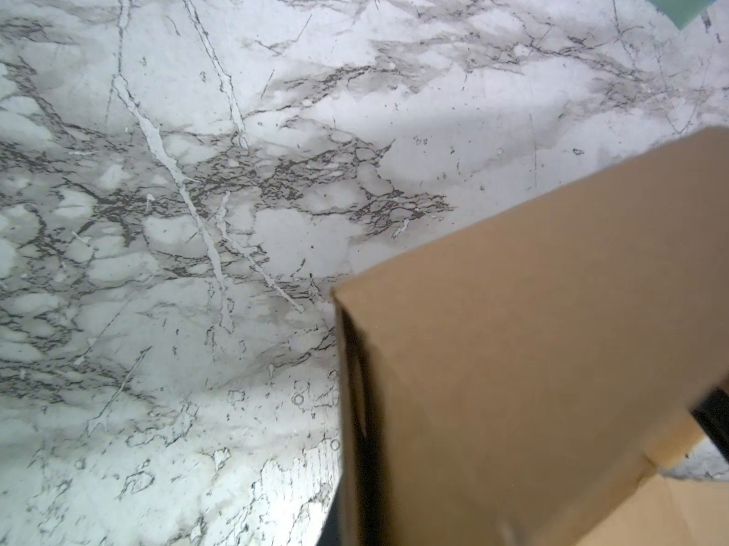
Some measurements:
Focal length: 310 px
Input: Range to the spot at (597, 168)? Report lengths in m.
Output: 0.229 m
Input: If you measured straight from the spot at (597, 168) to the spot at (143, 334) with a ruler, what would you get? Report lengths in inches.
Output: 12.4 in
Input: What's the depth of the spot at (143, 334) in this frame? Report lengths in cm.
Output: 16.7 cm
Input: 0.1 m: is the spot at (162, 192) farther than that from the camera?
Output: yes
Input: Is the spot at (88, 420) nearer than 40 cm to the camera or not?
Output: yes
